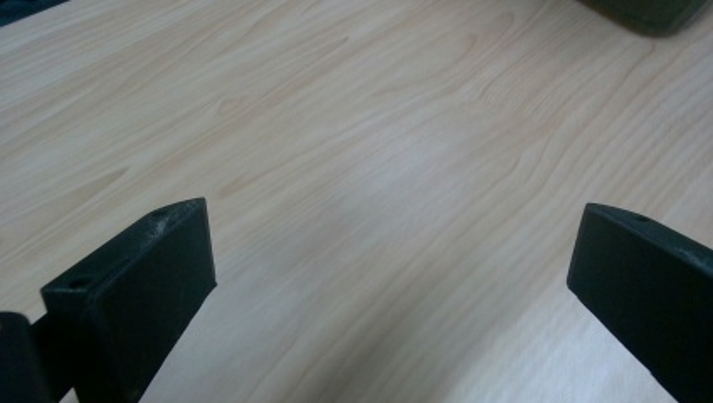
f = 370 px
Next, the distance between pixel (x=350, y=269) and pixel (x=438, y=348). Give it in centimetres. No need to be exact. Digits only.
6

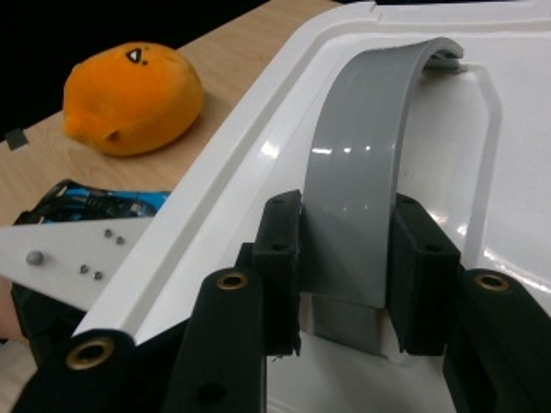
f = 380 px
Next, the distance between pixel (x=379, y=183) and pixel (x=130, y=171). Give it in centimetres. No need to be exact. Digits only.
39

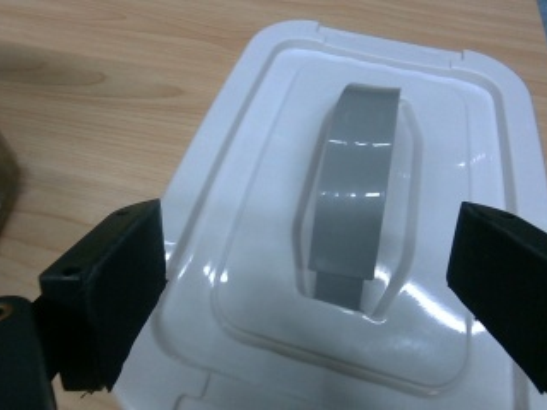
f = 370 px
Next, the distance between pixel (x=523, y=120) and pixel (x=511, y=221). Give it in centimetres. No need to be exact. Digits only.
17

